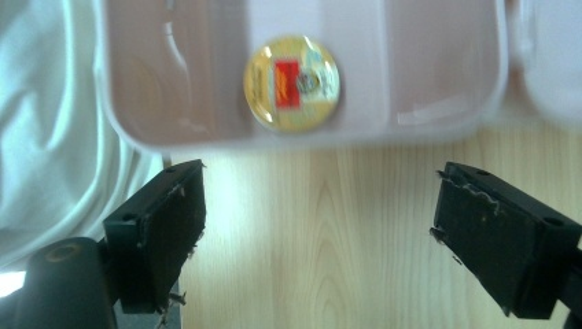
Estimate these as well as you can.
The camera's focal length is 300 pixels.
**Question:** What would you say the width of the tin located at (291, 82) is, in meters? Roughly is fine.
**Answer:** around 0.07 m

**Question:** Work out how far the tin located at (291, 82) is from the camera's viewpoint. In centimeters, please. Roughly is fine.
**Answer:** around 23 cm

